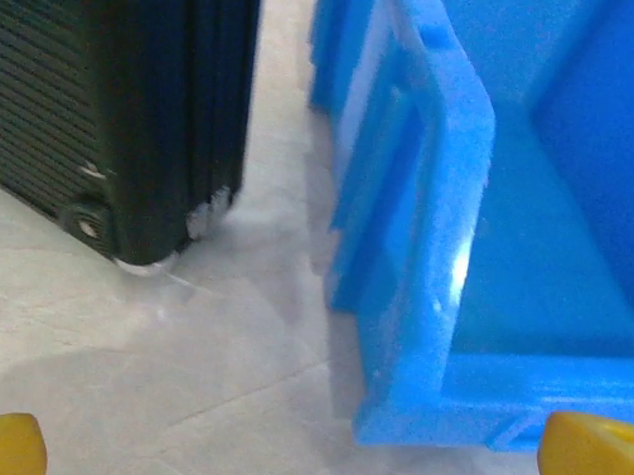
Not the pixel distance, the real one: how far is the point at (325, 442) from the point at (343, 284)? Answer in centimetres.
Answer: 5.6 cm
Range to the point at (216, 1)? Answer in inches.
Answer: 5.0 in
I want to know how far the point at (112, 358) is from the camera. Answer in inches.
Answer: 6.6 in
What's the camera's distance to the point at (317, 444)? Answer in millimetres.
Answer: 162 mm
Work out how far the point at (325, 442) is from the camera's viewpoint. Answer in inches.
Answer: 6.4 in
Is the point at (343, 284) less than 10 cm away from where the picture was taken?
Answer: no
